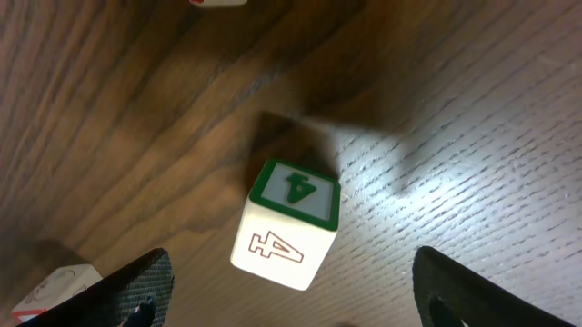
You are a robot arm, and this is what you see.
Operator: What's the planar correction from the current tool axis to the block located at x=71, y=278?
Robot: To line the gripper up with the block located at x=71, y=278 in its own frame, it should move 4.9 in to the left and 2.3 in down.
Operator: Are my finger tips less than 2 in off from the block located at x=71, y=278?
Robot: Nope
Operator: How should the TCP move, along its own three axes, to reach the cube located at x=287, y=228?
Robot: Go 0.0 in to the right, 0.6 in up and 0.1 in forward.
